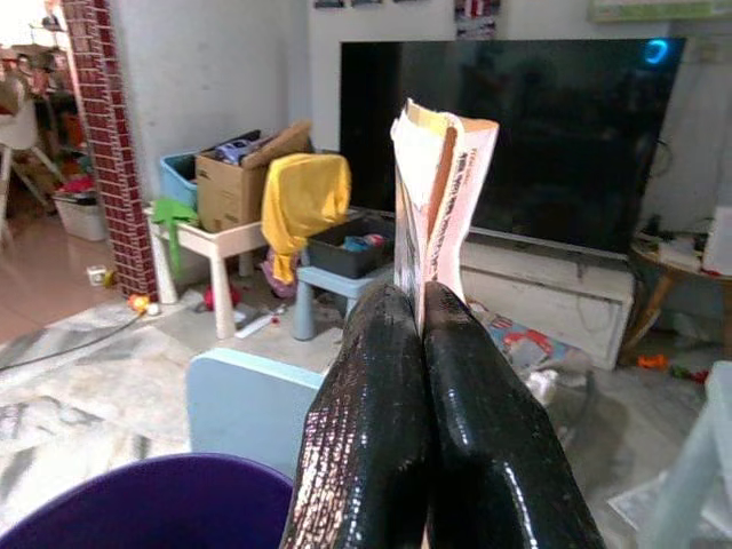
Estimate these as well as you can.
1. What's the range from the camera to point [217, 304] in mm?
around 1571mm
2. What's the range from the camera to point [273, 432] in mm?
around 472mm
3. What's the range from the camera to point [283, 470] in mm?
around 475mm
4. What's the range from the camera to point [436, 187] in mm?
around 85mm
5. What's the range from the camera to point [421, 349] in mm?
around 74mm
